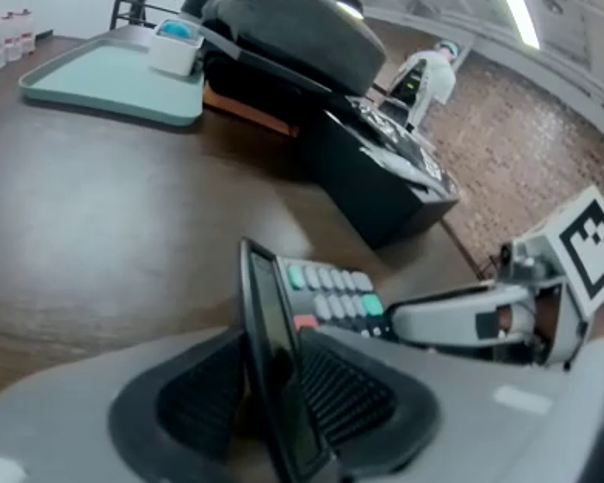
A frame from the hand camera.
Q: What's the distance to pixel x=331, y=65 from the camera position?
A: About 34.2 centimeters from the camera.
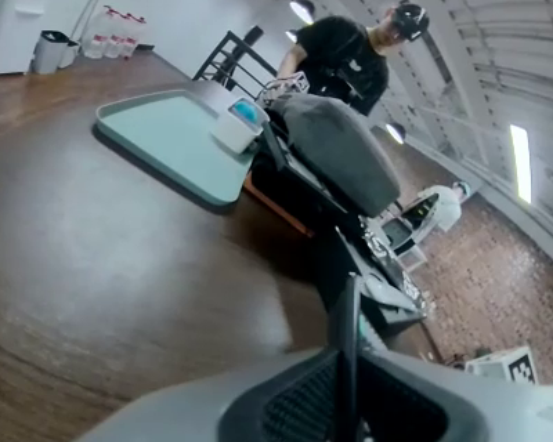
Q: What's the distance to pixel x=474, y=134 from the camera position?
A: About 220.0 centimeters from the camera.
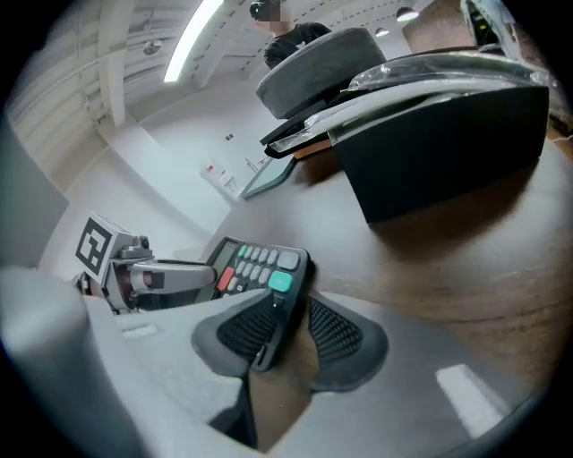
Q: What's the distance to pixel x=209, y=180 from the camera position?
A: About 210.5 centimeters from the camera.
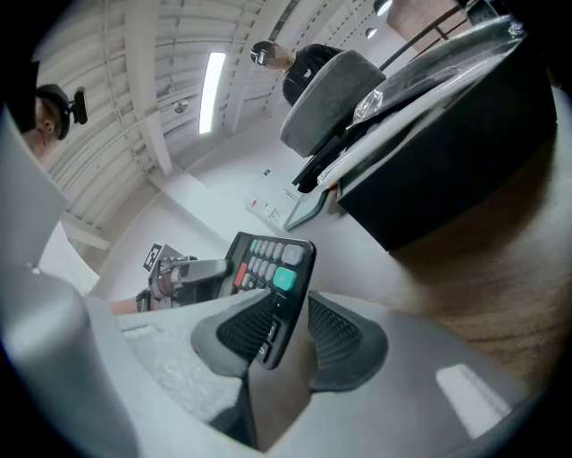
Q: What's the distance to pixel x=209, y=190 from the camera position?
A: About 213.5 centimeters from the camera.
